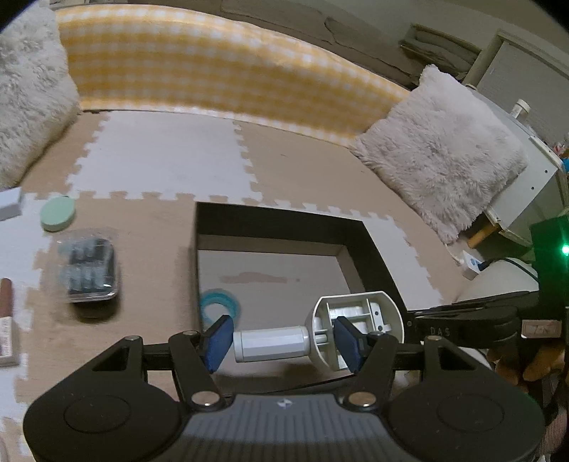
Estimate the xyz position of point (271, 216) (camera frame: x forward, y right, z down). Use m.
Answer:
(0.273, -0.013, -0.044)

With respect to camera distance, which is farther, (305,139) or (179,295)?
(305,139)

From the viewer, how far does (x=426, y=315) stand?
0.656ft

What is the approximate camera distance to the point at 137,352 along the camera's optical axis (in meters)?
0.08

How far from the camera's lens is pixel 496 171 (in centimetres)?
43.8

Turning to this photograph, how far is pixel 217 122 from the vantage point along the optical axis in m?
0.50

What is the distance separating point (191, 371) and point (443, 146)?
25.03 inches

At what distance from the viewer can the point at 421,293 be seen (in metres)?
0.39

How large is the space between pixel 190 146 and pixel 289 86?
0.845 ft

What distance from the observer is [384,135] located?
57.6cm

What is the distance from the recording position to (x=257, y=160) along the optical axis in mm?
454

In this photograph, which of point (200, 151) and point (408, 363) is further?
point (200, 151)

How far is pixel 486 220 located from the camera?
1.908ft

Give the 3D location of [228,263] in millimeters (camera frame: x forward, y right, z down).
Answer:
(286, -60, 5)

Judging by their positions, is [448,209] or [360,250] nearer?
[360,250]

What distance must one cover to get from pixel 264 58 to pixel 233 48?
66mm

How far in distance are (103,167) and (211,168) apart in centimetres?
17.5

